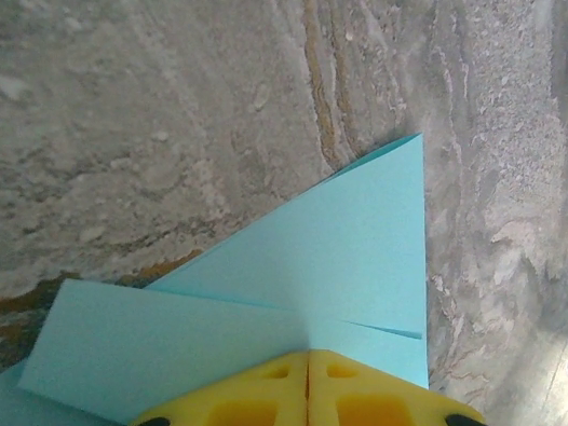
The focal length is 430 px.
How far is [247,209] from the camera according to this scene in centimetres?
7.1

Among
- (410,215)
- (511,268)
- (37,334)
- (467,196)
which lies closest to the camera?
(37,334)

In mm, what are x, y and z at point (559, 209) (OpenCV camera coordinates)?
(130, -2, 194)

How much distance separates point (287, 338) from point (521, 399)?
0.239 m

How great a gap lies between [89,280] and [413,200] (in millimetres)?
72

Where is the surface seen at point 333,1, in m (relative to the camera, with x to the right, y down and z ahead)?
(0.008, -0.035, 0.071)

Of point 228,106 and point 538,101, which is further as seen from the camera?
point 538,101

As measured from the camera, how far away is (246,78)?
0.064m

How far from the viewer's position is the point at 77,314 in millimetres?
55

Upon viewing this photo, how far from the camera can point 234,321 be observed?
0.072 meters

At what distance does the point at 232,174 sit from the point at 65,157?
0.024 meters

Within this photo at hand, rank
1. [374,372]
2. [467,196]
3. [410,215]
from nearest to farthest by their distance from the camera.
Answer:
1. [374,372]
2. [410,215]
3. [467,196]

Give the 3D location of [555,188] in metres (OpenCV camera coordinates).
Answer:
(0.119, -0.011, 0.181)

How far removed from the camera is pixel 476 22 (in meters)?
0.102

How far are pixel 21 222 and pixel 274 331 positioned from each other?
4.6 centimetres

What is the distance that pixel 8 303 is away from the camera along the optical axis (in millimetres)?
51

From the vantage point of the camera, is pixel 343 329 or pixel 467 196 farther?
pixel 467 196

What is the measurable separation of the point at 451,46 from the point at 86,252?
8.9 centimetres

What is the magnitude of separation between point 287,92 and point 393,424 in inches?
2.27

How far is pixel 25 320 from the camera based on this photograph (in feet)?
0.173

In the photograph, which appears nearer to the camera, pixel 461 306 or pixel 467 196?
pixel 467 196

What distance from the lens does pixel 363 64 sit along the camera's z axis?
0.080m

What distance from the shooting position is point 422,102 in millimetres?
96
